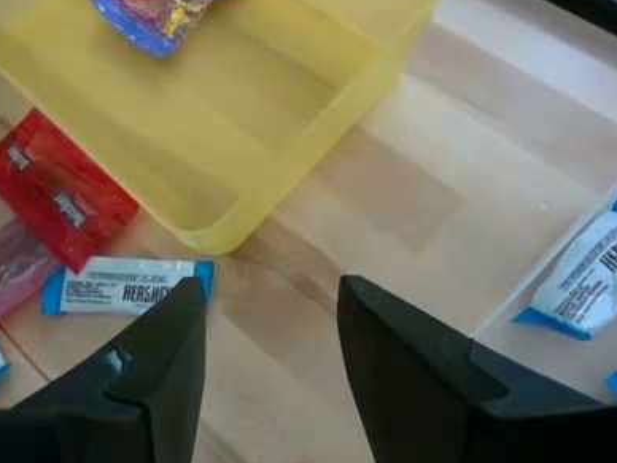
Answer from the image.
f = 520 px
Relative to where the hand is now, is the purple packet near 151,7 left or right?
=> Left
Fingertips: closer than 30 centimeters to the red packet near 73,209? Reply YES or NO.
=> YES
How far apart sideways are the gripper tips and the yellow bin near 209,124, and in what direction? Roughly is fine.
=> Left 3 centimeters
fingertips to the yellow bin near 209,124, forward component along the gripper's axis only? Roughly is fine.
=> About 22 centimeters
Find how much the purple packet near 151,7 is above or below the end effector axis, per the wrist camera. Roughly is fine.
=> Up 7 centimeters
